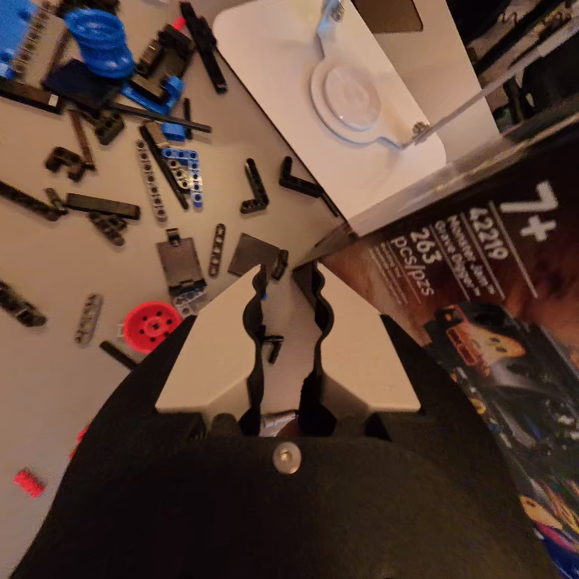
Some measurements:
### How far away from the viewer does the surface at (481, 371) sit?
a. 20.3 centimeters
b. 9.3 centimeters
b. 9.3 centimeters

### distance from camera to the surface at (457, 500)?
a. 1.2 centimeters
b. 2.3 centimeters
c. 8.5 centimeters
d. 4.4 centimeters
d. 4.4 centimeters

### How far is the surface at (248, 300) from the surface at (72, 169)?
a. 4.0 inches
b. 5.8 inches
b. 5.8 inches

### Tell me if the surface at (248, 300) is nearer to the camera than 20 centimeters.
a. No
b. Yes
b. Yes

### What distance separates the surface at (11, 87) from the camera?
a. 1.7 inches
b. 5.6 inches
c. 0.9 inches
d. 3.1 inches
b. 5.6 inches

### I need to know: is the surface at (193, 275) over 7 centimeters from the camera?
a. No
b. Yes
b. Yes

